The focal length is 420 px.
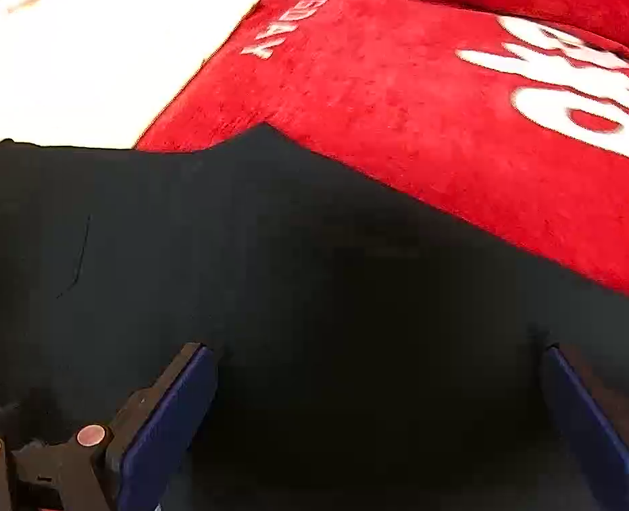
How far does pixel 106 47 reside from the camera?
33.7cm

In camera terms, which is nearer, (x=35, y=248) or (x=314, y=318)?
(x=314, y=318)

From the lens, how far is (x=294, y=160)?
0.600ft

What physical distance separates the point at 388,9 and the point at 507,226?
25.0cm

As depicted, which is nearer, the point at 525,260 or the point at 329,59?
the point at 525,260

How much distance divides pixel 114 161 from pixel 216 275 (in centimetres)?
10.3

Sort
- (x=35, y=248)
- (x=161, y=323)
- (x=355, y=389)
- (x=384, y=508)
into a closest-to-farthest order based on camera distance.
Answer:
(x=384, y=508)
(x=355, y=389)
(x=161, y=323)
(x=35, y=248)

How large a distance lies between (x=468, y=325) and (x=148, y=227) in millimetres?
144

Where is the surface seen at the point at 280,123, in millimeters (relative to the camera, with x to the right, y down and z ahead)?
(-23, -81, 247)

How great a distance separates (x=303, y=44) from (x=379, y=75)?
7.8 centimetres

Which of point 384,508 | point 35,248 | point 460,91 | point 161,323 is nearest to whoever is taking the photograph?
point 384,508

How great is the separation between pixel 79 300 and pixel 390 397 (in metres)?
0.142

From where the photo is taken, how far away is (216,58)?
1.016 feet

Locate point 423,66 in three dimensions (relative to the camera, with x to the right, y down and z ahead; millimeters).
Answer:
(75, -136, 268)

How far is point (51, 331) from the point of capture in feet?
0.539

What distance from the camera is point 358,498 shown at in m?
0.116

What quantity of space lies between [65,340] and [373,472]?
0.460ft

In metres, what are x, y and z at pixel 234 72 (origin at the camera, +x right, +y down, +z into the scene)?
(-0.064, -0.137, 0.291)

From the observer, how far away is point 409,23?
30.7 centimetres

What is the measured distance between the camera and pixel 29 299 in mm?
174

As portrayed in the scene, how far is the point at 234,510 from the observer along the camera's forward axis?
11.9 cm

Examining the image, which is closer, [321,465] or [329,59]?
[321,465]

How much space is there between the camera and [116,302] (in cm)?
16.8
